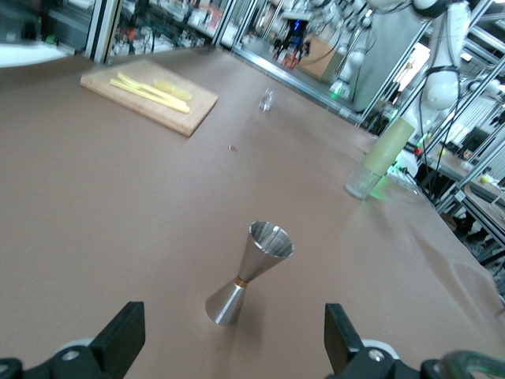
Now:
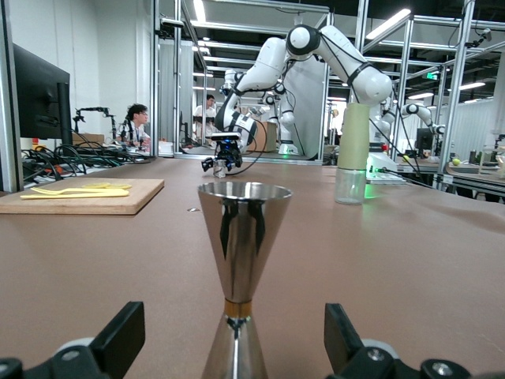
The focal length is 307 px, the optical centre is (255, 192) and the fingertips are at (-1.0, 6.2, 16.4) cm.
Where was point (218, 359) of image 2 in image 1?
[218, 300]
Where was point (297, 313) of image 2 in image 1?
[271, 280]
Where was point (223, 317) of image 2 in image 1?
[232, 282]
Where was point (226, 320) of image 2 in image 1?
[232, 285]
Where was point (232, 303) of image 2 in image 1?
[240, 279]
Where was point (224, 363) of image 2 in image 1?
[220, 303]
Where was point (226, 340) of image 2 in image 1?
[227, 294]
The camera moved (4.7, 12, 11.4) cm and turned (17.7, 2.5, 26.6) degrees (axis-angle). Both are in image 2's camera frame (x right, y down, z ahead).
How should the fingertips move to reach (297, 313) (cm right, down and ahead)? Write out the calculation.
Match in image 1: (271, 280)
Lens distortion: small
With the camera's turn undone = (271, 280) rotated by (-17.7, -2.5, -26.6) degrees = (326, 375)
Shift in y = 375 − 313 = 62 px
Pixels from centre = 375 − 192 = 183 px
Depth = (focal length × move down − pixels from centre × move ahead) / shift = (307 × 12 − 183 × 11.4) / 62 = (3684 − 2086.2) / 62 = 1597.8 / 62 = 25.8 cm
Right of the camera = (x − centre x) × depth / focal length = (297 − 255) × 25.8 / 307 = 3.5 cm
Down from the camera = (y − centre y) × depth / focal length = (313 − 192) × 25.8 / 307 = 10.2 cm
From the fingertips = (right, down, depth) − fingertips = (3.5, 10.2, 25.8) − (-1.0, 6.2, 16.4) = (4.5, 4.0, 9.4) cm
Would the fingertips close on that exact spot? no
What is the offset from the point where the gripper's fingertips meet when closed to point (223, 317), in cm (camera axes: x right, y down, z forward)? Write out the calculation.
Match in image 1: (232, 282)
Lens distortion: small
With the camera's turn undone = (232, 282) rotated by (-17.7, -2.5, -26.6) degrees = (288, 400)
Shift in y = 400 − 317 = 83 px
Pixels from centre = 400 − 192 = 208 px
Depth = (focal length × move down − pixels from centre × move ahead) / shift = (307 × 12 − 208 × 11.4) / 83 = (3684 − 2371.2) / 83 = 1312.8 / 83 = 15.8 cm
Right of the camera = (x − centre x) × depth / focal length = (223 − 255) × 15.8 / 307 = -1.6 cm
Down from the camera = (y − centre y) × depth / focal length = (317 − 192) × 15.8 / 307 = 6.4 cm
From the fingertips = (right, down, depth) − fingertips = (-1.6, 6.4, 15.8) − (-1.0, 6.2, 16.4) = (-0.6, 0.2, -0.6) cm
Would the fingertips close on that exact spot? yes
